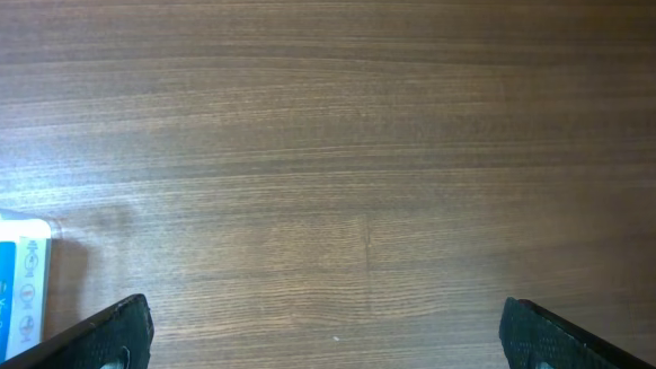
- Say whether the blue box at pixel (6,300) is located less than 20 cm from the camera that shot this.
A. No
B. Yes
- A
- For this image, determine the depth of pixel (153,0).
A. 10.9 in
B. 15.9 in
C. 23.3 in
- B
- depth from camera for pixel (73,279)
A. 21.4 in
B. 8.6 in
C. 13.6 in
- C
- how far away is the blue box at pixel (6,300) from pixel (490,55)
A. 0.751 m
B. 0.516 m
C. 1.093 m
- B
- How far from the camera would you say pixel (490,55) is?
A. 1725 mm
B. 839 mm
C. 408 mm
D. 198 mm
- C
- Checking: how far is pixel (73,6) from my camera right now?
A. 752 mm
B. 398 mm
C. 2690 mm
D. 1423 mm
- B
